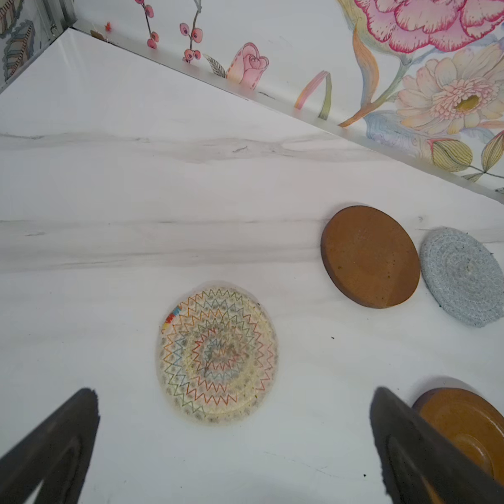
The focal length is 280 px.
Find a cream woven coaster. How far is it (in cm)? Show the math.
Pixel: (217, 354)
Edges: (157, 352), (277, 352)
Size in pixels = 277 − 157 = 120 px
True size ≈ 10.3 cm
Distance from the camera = focal length × true size / size in pixels = 280 × 10.3 / 120 = 24.0 cm
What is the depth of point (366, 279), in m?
0.284
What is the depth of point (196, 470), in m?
0.209
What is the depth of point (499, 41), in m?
0.293
